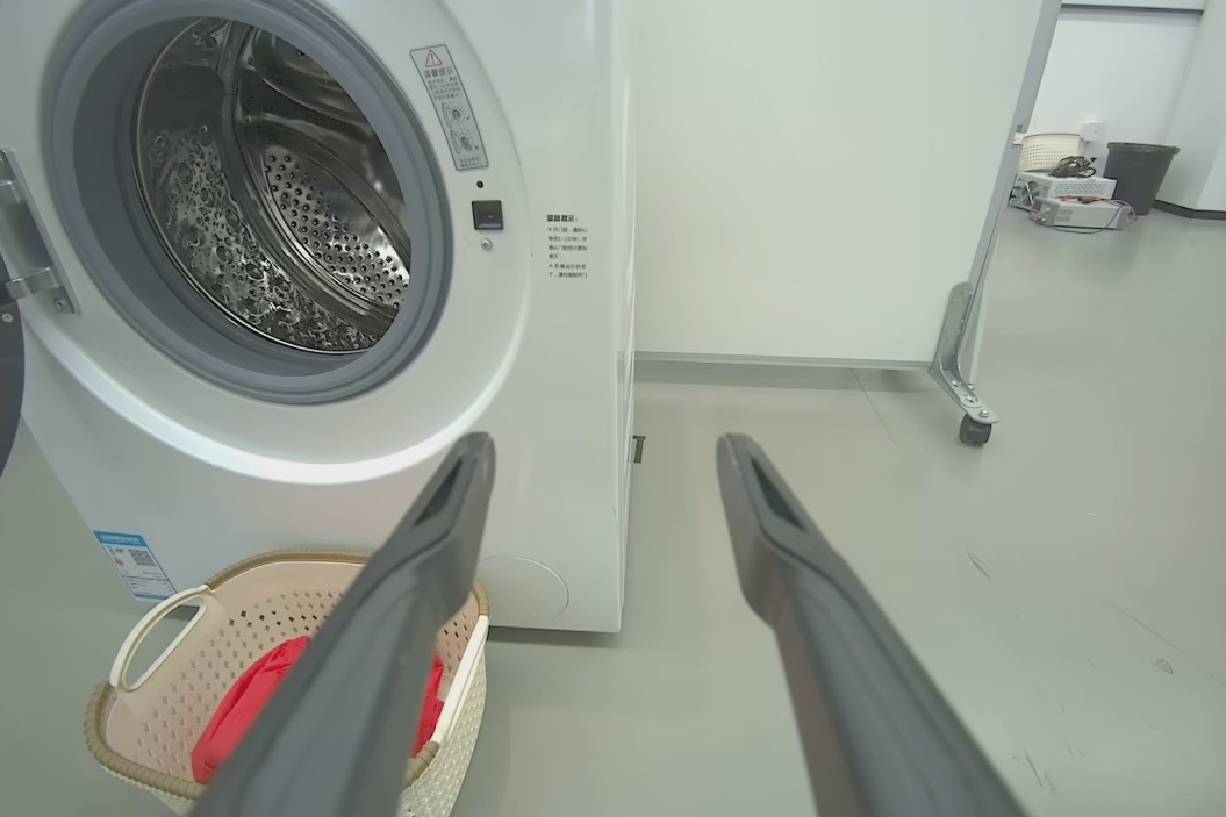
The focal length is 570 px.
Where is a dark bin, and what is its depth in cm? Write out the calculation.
Position in the image: (1135, 172)
Edge pixels: (1108, 158), (1161, 183)
Apparent span = √((1161 − 1108)² + (183 − 158)²) = 59 px
Physical span ≈ 26.5 cm
Depth = focal length × physical span / apparent span = 570 × 26.5 / 59 = 256.0 cm
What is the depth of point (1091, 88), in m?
2.646
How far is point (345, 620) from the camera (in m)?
0.071
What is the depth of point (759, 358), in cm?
112.3
